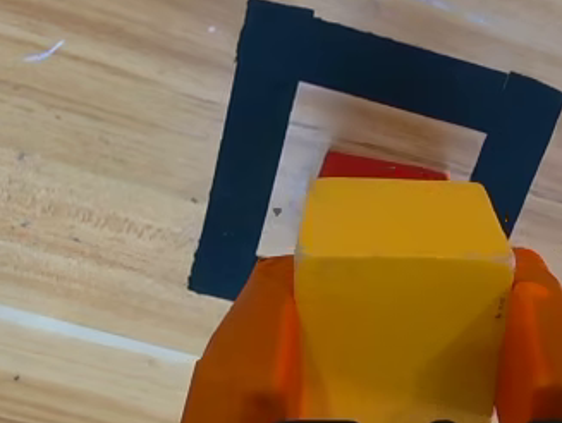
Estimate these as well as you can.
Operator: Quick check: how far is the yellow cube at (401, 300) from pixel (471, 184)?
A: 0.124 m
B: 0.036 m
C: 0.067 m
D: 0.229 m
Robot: B
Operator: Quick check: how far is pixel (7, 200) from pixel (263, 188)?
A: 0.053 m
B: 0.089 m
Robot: B
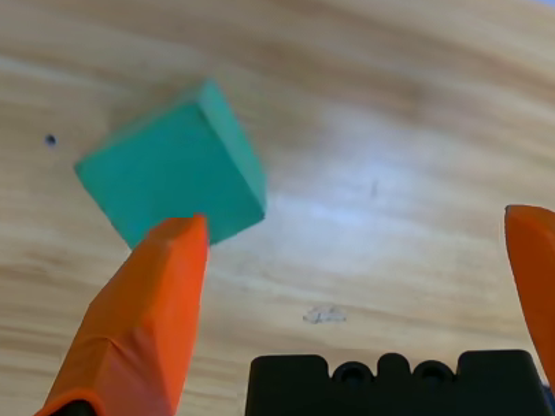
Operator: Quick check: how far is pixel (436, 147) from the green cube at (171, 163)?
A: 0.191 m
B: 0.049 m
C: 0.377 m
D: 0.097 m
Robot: D
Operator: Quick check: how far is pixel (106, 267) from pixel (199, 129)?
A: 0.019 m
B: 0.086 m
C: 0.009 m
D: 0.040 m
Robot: B
